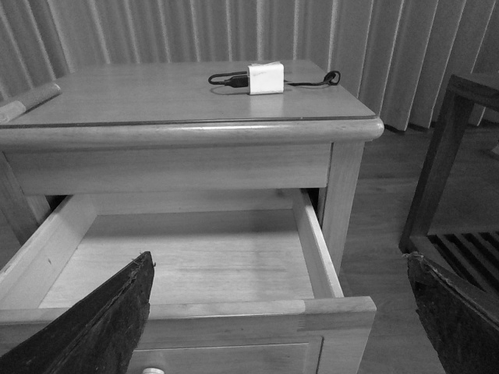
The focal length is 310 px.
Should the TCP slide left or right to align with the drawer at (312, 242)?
right
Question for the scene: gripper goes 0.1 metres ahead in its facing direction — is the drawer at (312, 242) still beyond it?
Yes
